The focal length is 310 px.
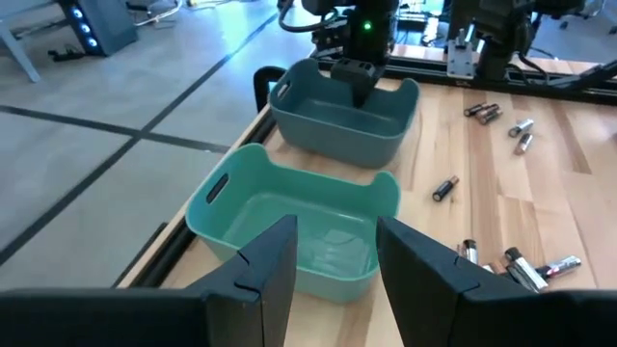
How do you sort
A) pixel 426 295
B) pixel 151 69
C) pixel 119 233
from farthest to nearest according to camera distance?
pixel 151 69, pixel 119 233, pixel 426 295

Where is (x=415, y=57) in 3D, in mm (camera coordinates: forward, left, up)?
(735, -245, 282)

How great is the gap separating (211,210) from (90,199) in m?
1.59

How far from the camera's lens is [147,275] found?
338 millimetres

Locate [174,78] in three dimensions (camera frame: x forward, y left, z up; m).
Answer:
(2.530, 1.112, 0.800)

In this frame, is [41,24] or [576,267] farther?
[41,24]

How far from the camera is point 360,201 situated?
0.39 metres

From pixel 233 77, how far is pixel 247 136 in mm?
2179

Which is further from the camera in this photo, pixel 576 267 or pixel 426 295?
pixel 576 267

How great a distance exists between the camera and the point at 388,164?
467 millimetres

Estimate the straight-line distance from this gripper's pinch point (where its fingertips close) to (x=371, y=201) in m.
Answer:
0.28

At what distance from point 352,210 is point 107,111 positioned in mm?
2388

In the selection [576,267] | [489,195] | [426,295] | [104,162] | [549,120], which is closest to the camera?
[426,295]

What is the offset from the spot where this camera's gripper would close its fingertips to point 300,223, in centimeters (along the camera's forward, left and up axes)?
(28.7, 2.4, -4.0)

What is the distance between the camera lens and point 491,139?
1.665 ft

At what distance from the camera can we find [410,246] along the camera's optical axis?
3.09 inches

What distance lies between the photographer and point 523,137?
0.49 metres

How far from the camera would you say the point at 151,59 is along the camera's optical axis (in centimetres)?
281.2

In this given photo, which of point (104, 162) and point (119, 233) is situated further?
point (104, 162)

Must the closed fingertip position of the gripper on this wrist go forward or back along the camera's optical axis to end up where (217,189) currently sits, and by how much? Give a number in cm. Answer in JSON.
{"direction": "forward", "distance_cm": 25.5}

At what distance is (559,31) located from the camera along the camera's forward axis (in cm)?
278.1

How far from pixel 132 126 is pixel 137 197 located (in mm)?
697

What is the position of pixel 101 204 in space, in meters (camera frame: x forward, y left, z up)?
(1.544, 1.047, -0.140)

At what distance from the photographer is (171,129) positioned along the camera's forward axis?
6.586 ft

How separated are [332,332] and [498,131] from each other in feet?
1.42

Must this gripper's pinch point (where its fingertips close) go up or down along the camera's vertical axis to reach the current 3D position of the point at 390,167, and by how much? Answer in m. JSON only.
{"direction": "up", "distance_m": 0.033}

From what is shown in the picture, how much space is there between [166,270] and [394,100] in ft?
1.33
